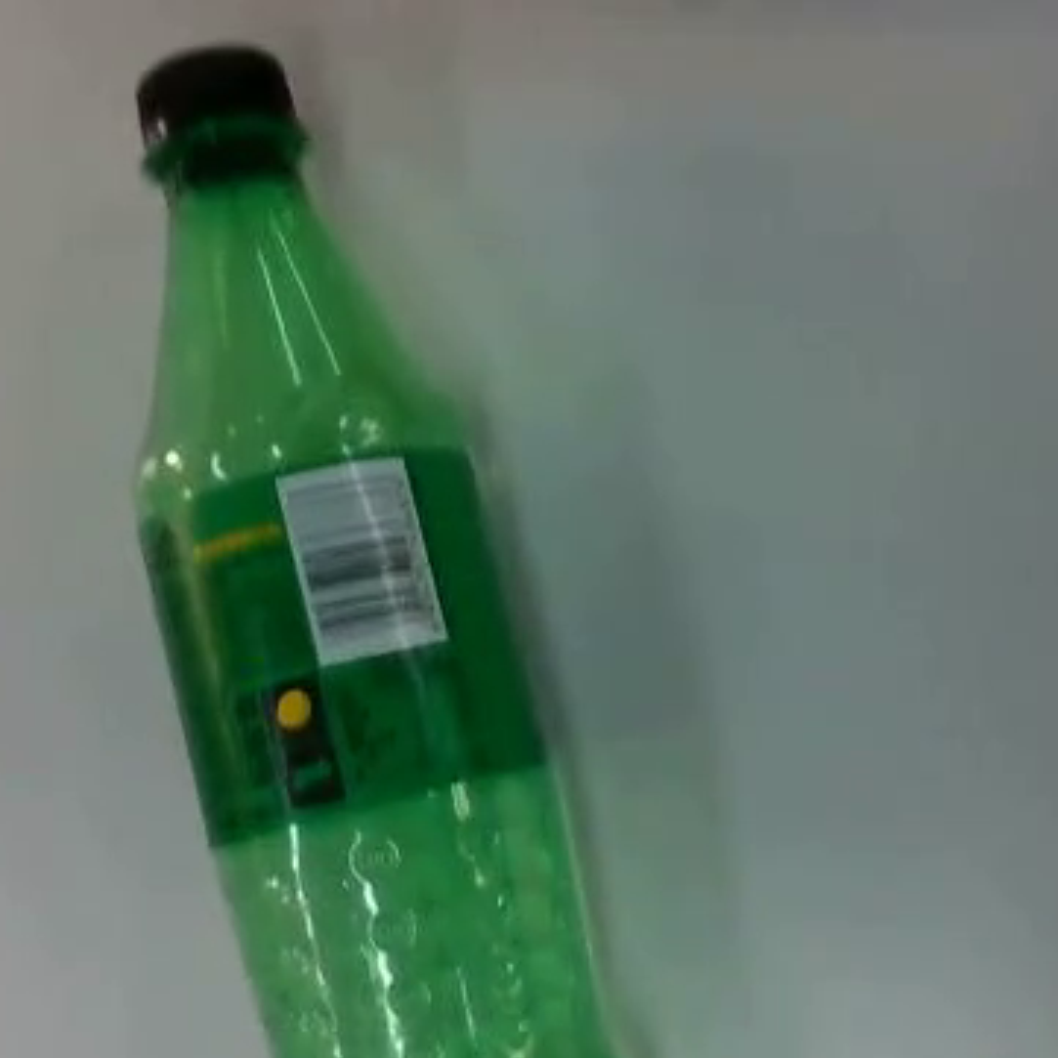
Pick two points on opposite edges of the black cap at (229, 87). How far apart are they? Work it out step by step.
Real size ≈ 2.7 cm
Edges: (140, 103), (284, 78)
Apparent size = √((284 - 140)² + (103 - 78)²) = 146 px
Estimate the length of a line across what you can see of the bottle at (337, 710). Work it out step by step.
Real size ≈ 6.1 cm
Edges: (189, 749), (518, 663)
Apparent size = √((518 - 189)² + (749 - 663)²) = 340 px
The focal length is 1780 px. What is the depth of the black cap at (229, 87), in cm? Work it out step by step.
Depth = focal length × real size / apparent size = 1780 × 2.7 / 146 = 32.9 cm
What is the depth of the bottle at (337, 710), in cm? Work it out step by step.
Depth = focal length × real size / apparent size = 1780 × 6.1 / 340 = 31.9 cm
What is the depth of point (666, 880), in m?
0.344
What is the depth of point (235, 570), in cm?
31.0
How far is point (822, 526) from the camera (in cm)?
33.8
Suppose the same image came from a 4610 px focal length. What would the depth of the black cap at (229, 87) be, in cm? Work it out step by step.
Depth = focal length × real size / apparent size = 4610 × 2.7 / 146 = 85.3 cm
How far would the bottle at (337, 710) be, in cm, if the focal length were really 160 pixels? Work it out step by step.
Depth = focal length × real size / apparent size = 160 × 6.1 / 340 = 2.9 cm
